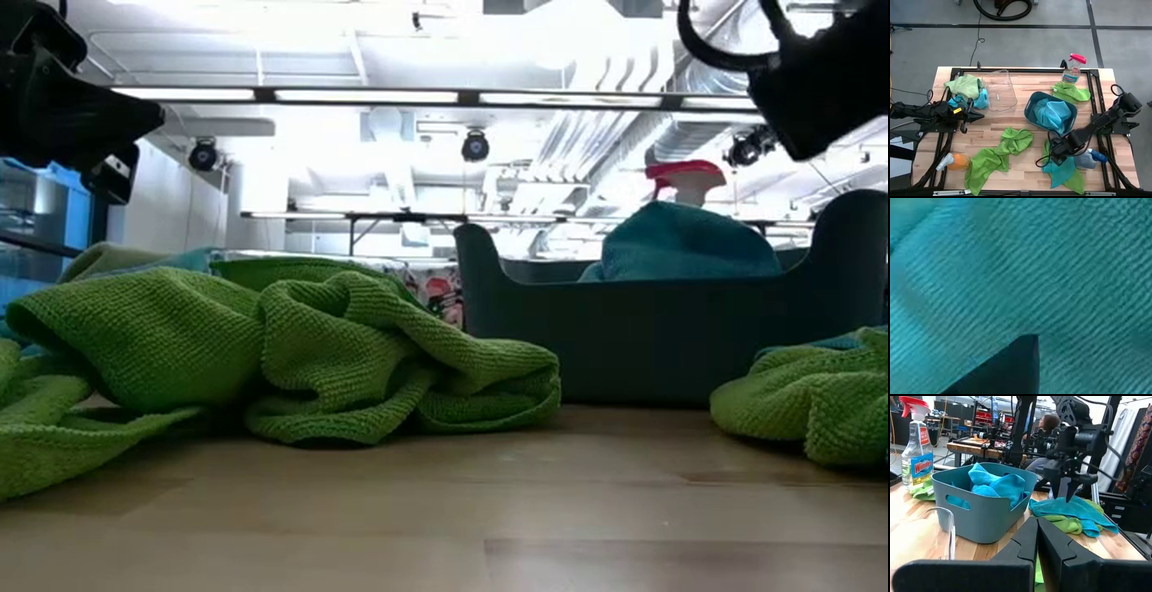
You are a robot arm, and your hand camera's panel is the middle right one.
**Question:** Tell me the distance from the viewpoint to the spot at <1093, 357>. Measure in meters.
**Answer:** I'd say 0.125 meters.

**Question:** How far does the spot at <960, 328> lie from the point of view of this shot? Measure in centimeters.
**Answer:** I'd estimate 13.6 centimeters.

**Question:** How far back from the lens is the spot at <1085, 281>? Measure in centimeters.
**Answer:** 11.9 centimeters from the camera.

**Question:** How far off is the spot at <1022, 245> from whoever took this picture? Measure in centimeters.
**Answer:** Maybe 12.1 centimeters.

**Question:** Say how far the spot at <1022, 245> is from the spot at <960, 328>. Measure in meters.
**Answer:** approx 0.035 meters

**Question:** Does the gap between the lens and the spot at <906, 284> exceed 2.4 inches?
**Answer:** yes

